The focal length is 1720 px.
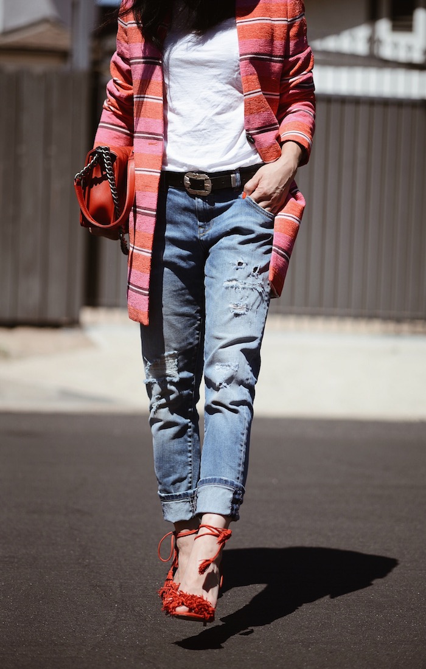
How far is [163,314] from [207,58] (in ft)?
2.39

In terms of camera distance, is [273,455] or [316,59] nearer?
[273,455]

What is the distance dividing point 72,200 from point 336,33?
16.8m

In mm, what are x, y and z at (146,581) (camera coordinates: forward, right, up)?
(5554, -215, -798)

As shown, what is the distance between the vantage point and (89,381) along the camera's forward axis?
542 inches

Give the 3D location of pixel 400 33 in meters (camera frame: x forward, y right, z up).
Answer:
(32.98, 3.60, 5.78)

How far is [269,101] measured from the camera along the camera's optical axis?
4.75 metres

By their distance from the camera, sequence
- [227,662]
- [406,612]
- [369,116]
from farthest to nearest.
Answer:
[369,116]
[406,612]
[227,662]

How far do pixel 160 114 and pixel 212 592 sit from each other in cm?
132

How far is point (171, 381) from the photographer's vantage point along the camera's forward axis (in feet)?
16.0

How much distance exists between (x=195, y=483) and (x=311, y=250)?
40.9ft

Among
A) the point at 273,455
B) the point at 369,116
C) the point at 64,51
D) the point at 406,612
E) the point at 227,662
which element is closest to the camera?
the point at 227,662

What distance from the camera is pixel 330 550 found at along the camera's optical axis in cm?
636

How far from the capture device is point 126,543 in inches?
251

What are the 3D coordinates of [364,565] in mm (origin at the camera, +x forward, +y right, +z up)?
(6022, 532, -811)

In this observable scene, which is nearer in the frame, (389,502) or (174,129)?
(174,129)

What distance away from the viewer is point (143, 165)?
4751 mm

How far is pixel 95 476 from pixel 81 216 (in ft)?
12.5

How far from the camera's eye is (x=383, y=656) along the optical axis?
439cm

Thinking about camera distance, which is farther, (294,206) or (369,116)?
(369,116)

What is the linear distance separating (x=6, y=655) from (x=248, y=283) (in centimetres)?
117

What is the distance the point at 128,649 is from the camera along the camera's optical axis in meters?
4.40

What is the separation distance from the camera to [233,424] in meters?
4.58
